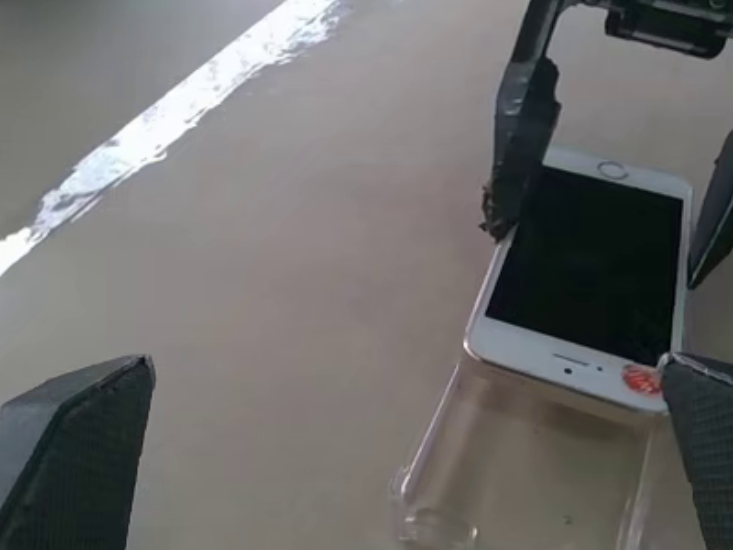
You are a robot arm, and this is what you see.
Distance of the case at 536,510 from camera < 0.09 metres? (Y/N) N
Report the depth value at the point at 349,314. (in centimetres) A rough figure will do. 22
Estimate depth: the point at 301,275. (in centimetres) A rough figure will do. 24
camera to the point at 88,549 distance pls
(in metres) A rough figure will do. 0.07
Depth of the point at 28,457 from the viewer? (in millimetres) 65
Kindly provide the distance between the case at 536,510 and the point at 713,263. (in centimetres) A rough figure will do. 9
